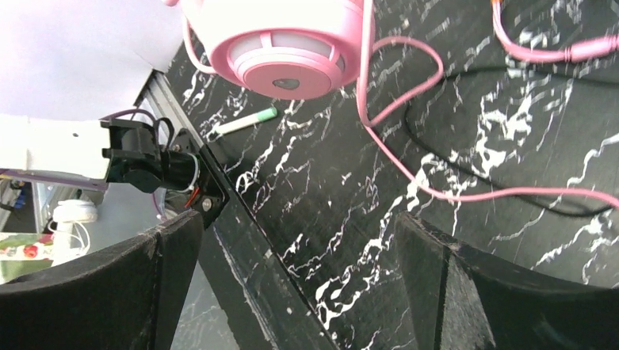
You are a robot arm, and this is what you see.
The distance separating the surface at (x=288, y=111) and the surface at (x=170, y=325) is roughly 37.9 cm.
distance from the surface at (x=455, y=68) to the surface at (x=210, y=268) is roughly 41.3 cm
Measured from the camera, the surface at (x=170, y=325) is 11.7 cm away.
